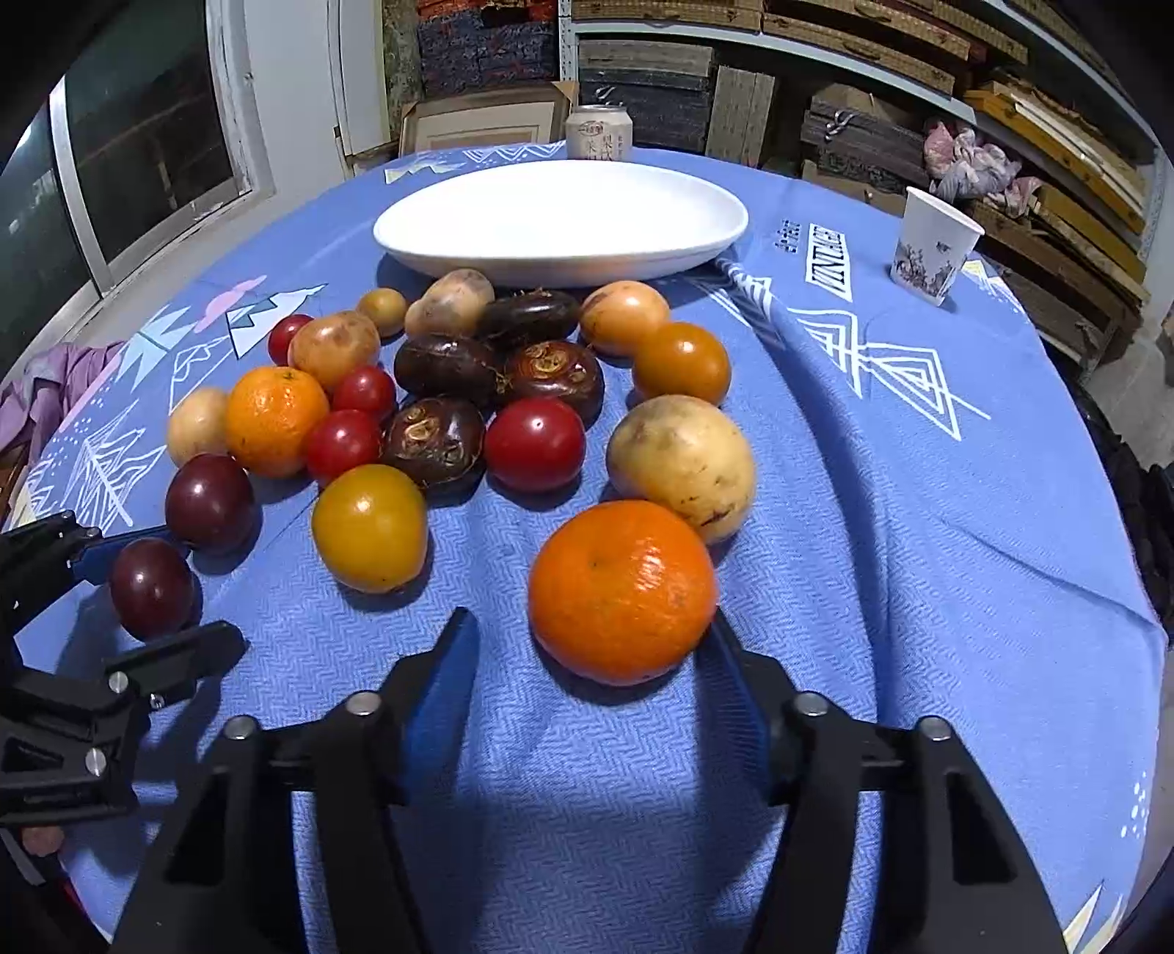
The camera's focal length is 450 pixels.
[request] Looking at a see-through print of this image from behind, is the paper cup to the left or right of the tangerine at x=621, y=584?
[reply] left
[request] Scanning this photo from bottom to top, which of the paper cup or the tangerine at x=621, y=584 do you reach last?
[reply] the paper cup
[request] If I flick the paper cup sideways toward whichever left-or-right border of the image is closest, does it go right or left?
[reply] right
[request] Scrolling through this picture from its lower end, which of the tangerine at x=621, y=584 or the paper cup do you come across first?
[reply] the tangerine
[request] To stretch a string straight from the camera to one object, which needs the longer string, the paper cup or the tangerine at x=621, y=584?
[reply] the paper cup
